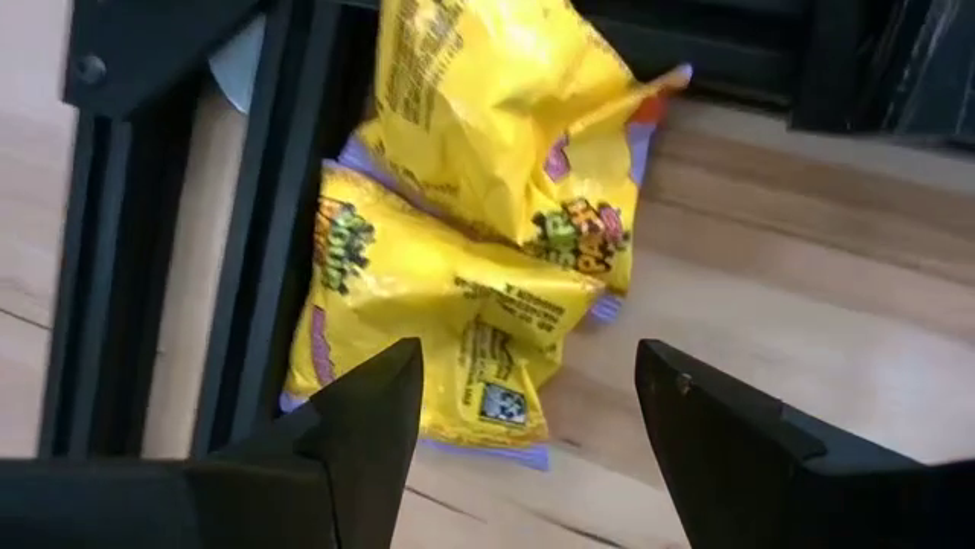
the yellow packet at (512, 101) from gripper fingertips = 5.5 centimeters
